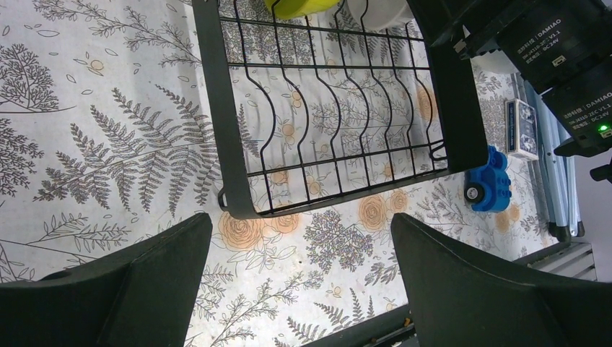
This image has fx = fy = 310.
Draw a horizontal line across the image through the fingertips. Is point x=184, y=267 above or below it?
Below.
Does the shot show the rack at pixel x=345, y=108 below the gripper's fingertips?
No.
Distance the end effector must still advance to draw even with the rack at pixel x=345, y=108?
188 mm.
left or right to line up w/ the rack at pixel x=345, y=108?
Right.
